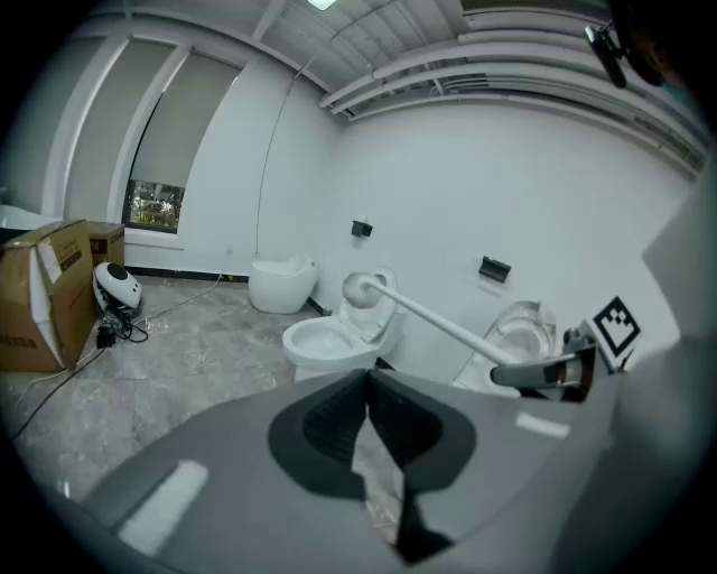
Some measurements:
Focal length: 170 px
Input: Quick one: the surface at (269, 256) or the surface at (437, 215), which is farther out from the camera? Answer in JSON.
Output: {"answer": "surface at (269, 256)"}
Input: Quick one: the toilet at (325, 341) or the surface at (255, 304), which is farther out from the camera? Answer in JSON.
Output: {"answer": "surface at (255, 304)"}
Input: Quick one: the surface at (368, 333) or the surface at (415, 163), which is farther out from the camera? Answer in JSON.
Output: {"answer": "surface at (415, 163)"}
